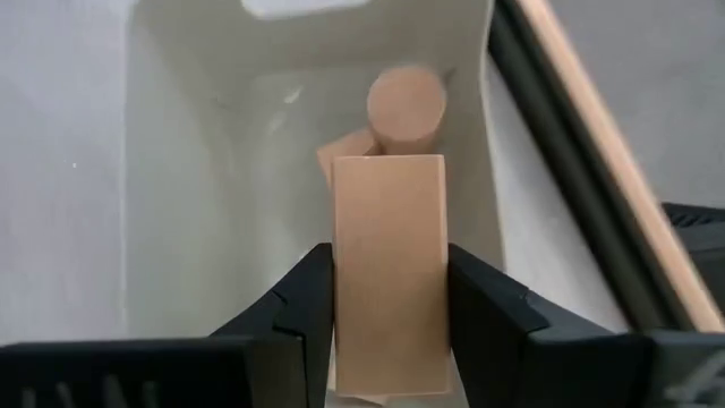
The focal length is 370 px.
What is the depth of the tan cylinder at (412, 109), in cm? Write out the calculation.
Real size ≈ 3.1 cm
Opposite edges: (367, 109), (444, 109)
Size in the image = 444 - 367 = 77 px
Depth = focal length * real size / size in the image = 370 * 3.1 / 77 = 14.9 cm
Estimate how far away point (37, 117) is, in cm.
23.8
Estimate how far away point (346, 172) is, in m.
0.10
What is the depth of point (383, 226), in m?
0.09
